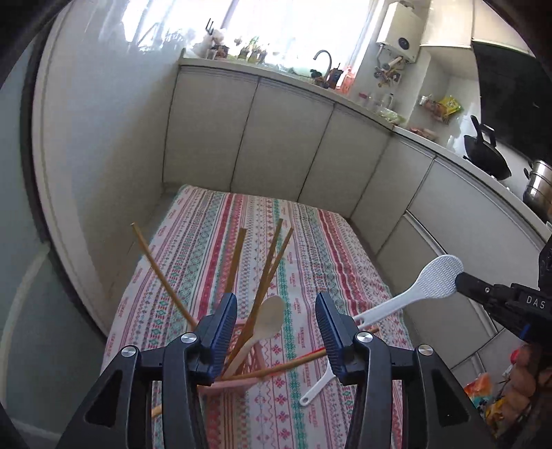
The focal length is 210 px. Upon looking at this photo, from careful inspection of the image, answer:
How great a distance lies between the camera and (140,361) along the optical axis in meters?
0.063

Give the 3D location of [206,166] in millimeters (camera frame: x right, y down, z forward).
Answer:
(-377, -405, 1042)

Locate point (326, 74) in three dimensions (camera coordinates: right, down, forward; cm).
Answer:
(33.7, -114.7, 108.7)

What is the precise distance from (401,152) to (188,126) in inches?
44.54

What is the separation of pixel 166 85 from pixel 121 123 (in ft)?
1.245

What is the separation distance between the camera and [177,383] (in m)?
0.052

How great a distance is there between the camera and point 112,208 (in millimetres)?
540

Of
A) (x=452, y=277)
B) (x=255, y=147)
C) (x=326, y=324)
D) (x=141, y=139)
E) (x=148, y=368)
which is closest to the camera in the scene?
(x=148, y=368)

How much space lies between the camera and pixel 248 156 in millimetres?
1040

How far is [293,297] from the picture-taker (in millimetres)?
420

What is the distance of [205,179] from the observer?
3.569 ft

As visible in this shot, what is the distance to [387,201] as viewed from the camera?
104.5 centimetres

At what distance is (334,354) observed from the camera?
7.4 centimetres

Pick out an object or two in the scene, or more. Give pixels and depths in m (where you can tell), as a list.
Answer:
- pink basket (237,385): 0.174 m
- cream spoon (267,319): 0.214 m
- tap (330,62)
- striped tablecloth (311,249): 0.566 m
- black wok (486,155)
- steel pot (538,187)

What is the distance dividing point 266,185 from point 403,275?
86.7 cm

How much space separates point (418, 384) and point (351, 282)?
19.29 inches

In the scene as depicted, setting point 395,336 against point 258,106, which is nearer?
point 395,336

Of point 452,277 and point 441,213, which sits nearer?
point 452,277
